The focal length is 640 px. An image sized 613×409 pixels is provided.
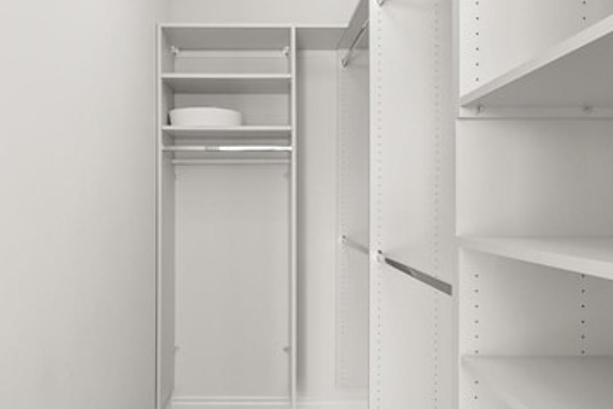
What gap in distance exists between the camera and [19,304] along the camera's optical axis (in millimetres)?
1271

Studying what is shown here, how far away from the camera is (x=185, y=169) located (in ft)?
10.5

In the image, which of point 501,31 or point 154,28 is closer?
point 501,31

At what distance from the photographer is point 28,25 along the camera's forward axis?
134 centimetres

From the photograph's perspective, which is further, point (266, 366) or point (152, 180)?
point (266, 366)

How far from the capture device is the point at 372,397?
2.22 meters

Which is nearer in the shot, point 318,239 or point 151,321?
point 151,321

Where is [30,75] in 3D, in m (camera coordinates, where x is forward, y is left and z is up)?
(1.35, 0.58, 0.27)

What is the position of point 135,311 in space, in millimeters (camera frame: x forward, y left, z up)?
(2401, 644, -403)

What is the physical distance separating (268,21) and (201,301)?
4.76 feet

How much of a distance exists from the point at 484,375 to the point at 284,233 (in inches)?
84.5

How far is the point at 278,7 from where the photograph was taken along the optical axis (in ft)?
10.5

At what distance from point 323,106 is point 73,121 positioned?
174cm

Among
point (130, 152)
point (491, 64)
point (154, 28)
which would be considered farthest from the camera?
point (154, 28)

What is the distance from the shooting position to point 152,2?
275cm

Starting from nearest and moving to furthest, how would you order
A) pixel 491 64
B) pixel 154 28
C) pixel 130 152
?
pixel 491 64 → pixel 130 152 → pixel 154 28

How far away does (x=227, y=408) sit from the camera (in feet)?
10.6

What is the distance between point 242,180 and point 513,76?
2302 mm

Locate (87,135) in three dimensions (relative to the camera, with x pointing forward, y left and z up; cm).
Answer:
(178, 61, 19)

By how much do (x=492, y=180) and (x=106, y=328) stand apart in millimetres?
1273

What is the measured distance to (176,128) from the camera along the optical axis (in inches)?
113

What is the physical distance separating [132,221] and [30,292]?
1.04m

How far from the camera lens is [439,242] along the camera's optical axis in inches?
90.0
